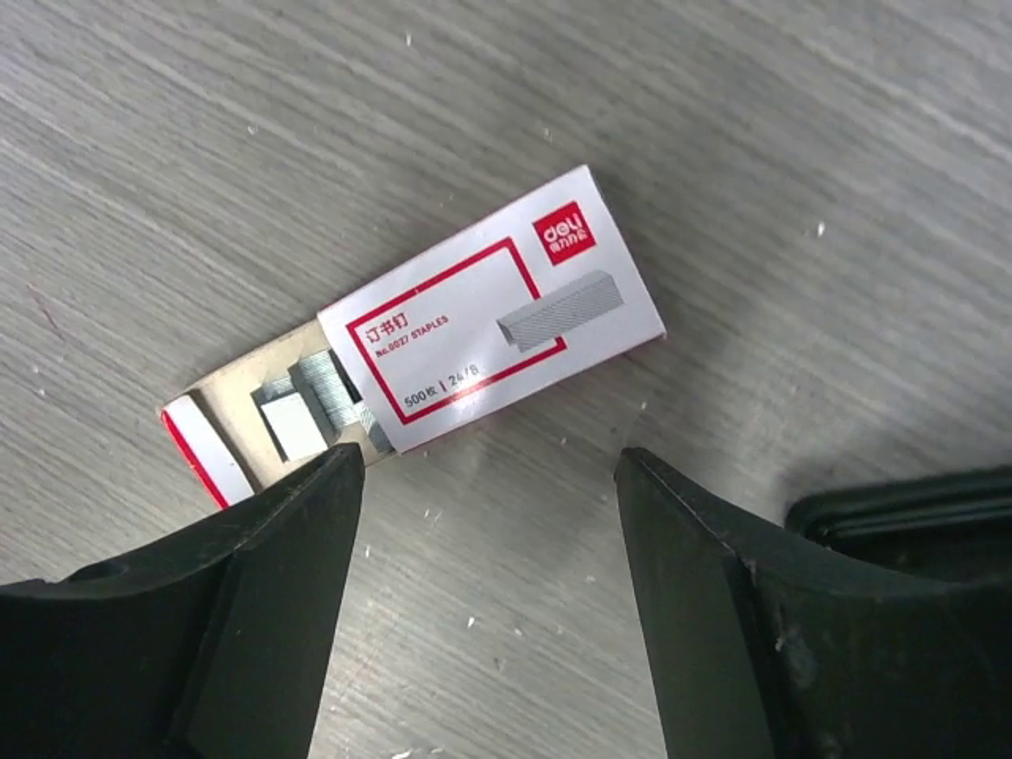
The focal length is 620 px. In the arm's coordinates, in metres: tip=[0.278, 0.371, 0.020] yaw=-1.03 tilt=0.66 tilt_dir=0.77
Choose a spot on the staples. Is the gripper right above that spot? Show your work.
Staples: at (460, 339)
Spot straight below the gripper: (494, 450)
Gap right in the image ≈ -0.004 m
Gap up in the image ≈ 0.029 m
Image right, in the arm's axes = (cos(yaw), sin(yaw)) = (cos(-1.03), sin(-1.03)) = (0.515, -0.857)
Image up, in the arm's axes = (-sin(yaw), cos(yaw)) = (0.857, 0.515)
Move = gap right × image right + gap up × image up = -0.004 × (0.515, -0.857) + 0.029 × (0.857, 0.515) = (0.023, 0.018) m
New position = tip + move = (0.278, 0.371) + (0.023, 0.018) = (0.301, 0.389) m
Distance to move = √(0.023² + 0.018²) = 0.029 m
Lined up (within 0.02 m)? 0.029 ≥ 0.02, so no
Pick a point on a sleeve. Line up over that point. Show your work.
Sleeve: at (555, 298)
Spot straight below the gripper: (494, 450)
Gap right in the image ≈ 0.016 m
Gap up in the image ≈ 0.039 m
Image right, in the arm's axes = (cos(yaw), sin(yaw)) = (cos(-1.03), sin(-1.03)) = (0.515, -0.857)
Image up, in the arm's axes = (-sin(yaw), cos(yaw)) = (0.857, 0.515)
Move = gap right × image right + gap up × image up = 0.016 × (0.515, -0.857) + 0.039 × (0.857, 0.515) = (0.042, 0.006) m
New position = tip + move = (0.278, 0.371) + (0.042, 0.006) = (0.320, 0.377) m
Distance to move = √(0.042² + 0.006²) = 0.042 m
Lined up before moving (within 0.02 m)? 0.042 ≥ 0.02, so no
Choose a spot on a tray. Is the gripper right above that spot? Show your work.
Tray: at (925, 519)
Spot straight below the gripper: (494, 450)
Gap right in the image ≈ 0.097 m
Gap up in the image ≈ -0.008 m
Image right, in the arm's axes = (cos(yaw), sin(yaw)) = (cos(-1.03), sin(-1.03)) = (0.515, -0.857)
Image up, in the arm's axes = (-sin(yaw), cos(yaw)) = (0.857, 0.515)
Move = gap right × image right + gap up × image up = 0.097 × (0.515, -0.857) + (-0.008) × (0.857, 0.515) = (0.043, -0.087) m
New position = tip + move = (0.278, 0.371) + (0.043, -0.087) = (0.321, 0.284) m
Distance to move = √(0.043² + (-0.087)²) = 0.097 m
Lined up (within 0.02 m)? 0.097 ≥ 0.02, so no
